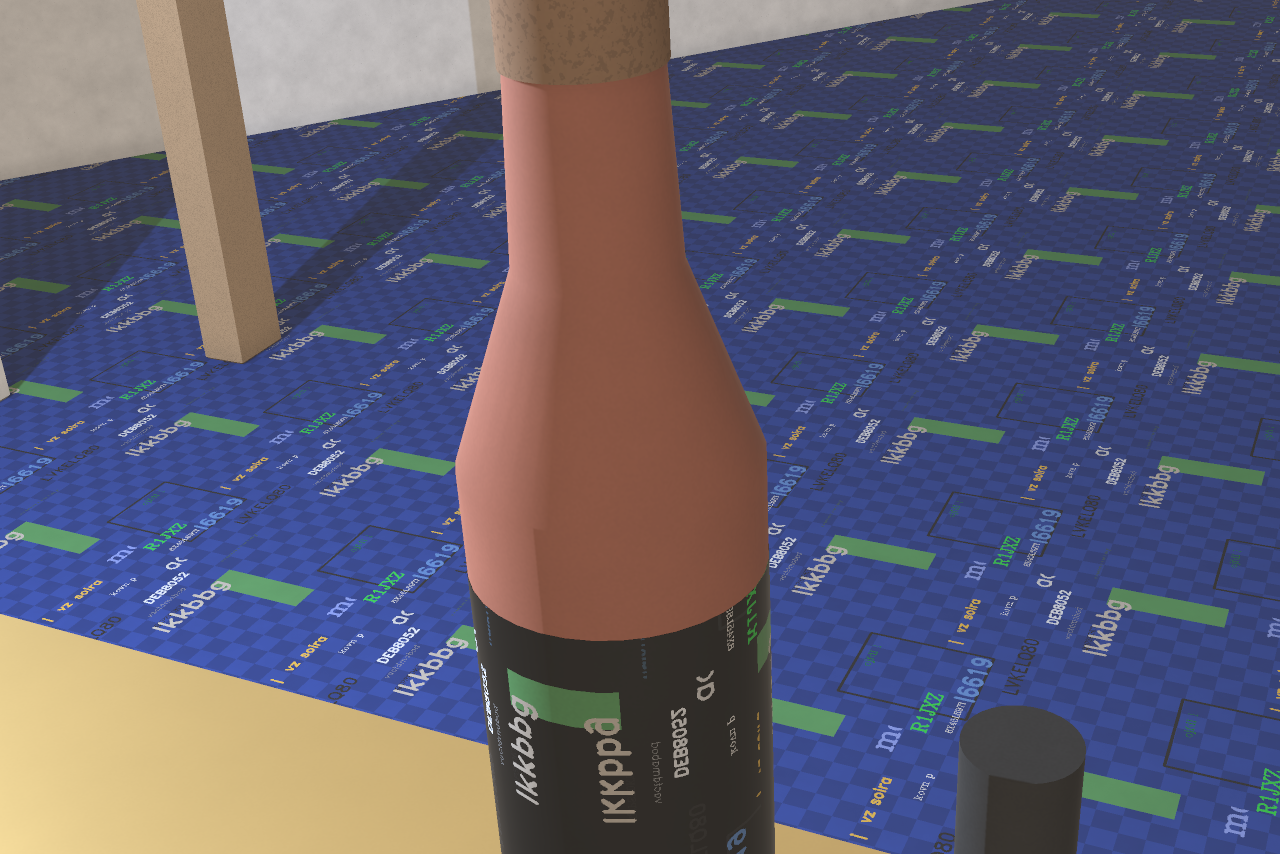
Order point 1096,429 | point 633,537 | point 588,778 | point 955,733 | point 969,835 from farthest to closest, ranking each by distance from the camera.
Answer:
point 1096,429 → point 955,733 → point 969,835 → point 588,778 → point 633,537

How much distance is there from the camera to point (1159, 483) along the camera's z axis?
6.324 ft

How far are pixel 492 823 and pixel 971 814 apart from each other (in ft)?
0.429

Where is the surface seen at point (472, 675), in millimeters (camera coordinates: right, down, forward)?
(-172, 255, 1659)

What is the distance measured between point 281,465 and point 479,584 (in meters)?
1.833

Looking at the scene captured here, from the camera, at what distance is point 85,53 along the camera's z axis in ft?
10.508

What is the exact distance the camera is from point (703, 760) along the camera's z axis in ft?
1.024

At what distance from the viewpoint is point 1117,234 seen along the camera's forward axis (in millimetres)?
2645

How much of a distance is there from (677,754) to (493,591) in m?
0.047

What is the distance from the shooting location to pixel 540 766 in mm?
314

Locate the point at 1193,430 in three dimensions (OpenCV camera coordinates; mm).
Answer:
(700, 4, 2039)

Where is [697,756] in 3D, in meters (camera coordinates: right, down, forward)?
(0.011, 0.064, 0.311)

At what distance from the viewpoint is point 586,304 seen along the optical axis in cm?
27.9

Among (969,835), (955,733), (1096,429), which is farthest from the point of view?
(1096,429)

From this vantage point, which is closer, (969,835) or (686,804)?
(686,804)

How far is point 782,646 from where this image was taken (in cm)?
167.4

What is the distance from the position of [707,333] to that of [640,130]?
41 millimetres

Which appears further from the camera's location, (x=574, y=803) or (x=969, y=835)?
(x=969, y=835)

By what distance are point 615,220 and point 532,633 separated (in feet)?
0.260

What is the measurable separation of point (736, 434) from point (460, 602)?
1513mm

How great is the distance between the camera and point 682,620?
29.6 centimetres

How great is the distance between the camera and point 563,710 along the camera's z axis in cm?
30.4
